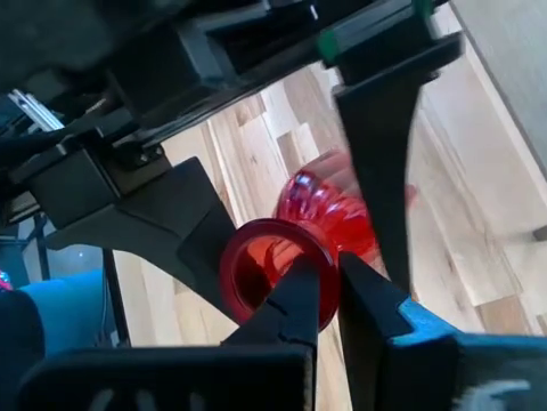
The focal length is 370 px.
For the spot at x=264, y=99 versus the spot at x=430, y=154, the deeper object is the spot at x=264, y=99.
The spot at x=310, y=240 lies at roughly 10.4 centimetres from the camera.
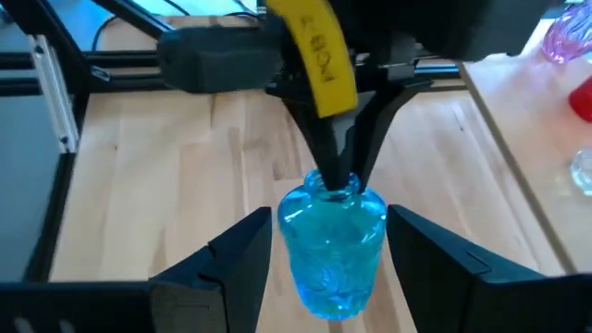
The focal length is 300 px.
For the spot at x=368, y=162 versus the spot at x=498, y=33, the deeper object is the spot at x=368, y=162.
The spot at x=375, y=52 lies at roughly 15.6 centimetres from the camera.
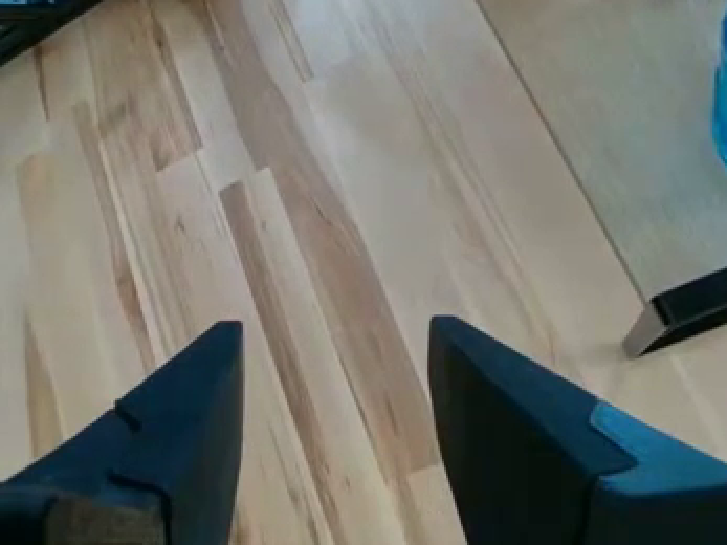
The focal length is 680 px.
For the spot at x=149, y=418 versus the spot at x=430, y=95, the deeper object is the spot at x=430, y=95.
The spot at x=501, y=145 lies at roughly 44.9 centimetres from the camera.
